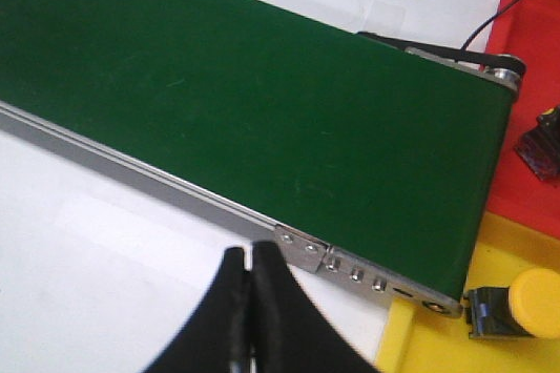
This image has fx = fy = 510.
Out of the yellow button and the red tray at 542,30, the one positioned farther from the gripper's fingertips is the red tray.
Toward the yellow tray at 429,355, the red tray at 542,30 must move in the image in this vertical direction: down.
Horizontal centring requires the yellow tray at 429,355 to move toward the left.
